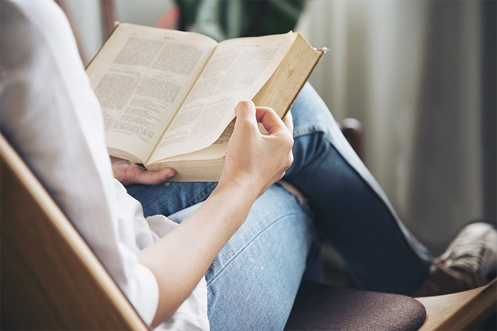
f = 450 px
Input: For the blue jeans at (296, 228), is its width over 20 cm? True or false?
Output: True.
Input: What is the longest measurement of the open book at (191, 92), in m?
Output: About 0.284 m.
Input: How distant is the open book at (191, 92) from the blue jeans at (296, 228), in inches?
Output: About 9.2 in.
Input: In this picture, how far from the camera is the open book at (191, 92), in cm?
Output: About 60.0 cm.
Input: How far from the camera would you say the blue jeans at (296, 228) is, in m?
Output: About 0.615 m.
